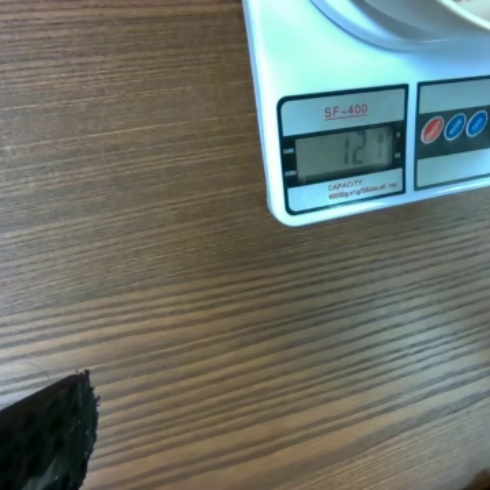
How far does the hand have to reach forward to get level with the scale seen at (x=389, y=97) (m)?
0.152m
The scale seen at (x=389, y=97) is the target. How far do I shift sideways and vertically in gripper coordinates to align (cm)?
right: 3.9cm, up: 4.2cm
